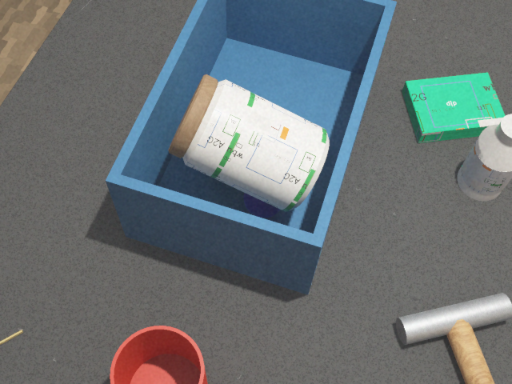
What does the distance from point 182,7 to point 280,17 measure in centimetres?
15.5

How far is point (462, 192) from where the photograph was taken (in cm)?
72.0

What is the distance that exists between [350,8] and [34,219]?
408 millimetres

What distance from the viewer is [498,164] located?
25.62 inches

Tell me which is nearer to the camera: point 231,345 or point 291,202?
point 291,202

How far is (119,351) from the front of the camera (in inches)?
21.33

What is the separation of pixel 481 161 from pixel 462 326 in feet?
0.56

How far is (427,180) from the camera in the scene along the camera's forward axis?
2.384 feet

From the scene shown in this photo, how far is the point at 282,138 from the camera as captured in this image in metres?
0.58

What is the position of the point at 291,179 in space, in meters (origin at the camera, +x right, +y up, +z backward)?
(0.032, 0.011, -0.580)

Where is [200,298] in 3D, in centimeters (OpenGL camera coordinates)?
(-5.6, -10.7, -65.5)

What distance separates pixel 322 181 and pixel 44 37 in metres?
1.12

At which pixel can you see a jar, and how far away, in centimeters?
(250, 144), 57.0 centimeters

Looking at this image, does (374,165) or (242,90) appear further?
(374,165)

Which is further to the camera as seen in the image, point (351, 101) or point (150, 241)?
point (351, 101)

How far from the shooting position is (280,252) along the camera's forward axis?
0.59 meters

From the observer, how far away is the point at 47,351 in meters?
0.63

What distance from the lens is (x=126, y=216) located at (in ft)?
2.09
